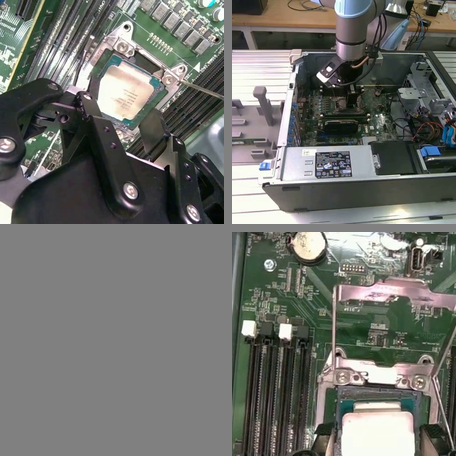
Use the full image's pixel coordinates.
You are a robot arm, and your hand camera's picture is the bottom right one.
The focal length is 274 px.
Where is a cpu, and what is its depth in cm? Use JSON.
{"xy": [373, 454], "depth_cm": 15.7}
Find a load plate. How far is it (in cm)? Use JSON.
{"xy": [399, 295], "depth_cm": 17.1}
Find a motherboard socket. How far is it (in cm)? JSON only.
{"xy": [381, 366], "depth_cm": 16.5}
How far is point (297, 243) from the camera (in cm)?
16.6
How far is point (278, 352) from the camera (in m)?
0.166
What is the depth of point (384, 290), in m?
0.170
